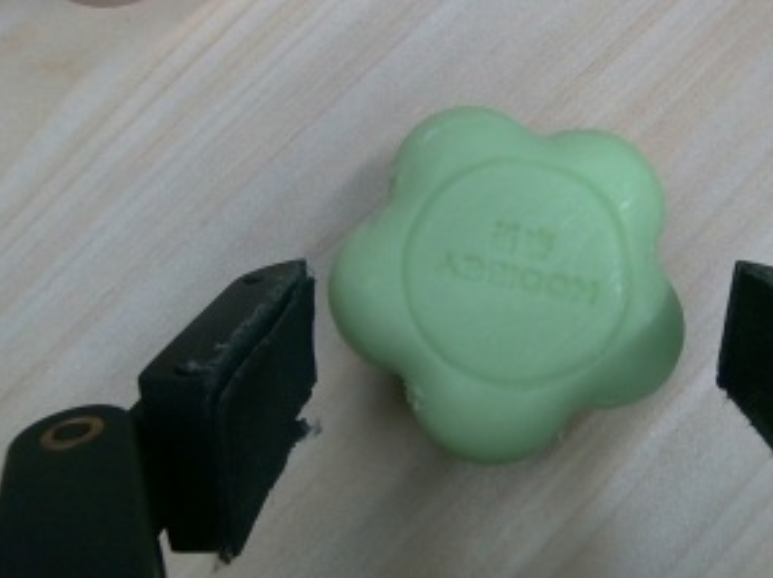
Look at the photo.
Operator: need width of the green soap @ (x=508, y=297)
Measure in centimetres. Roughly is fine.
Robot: 6 centimetres wide.
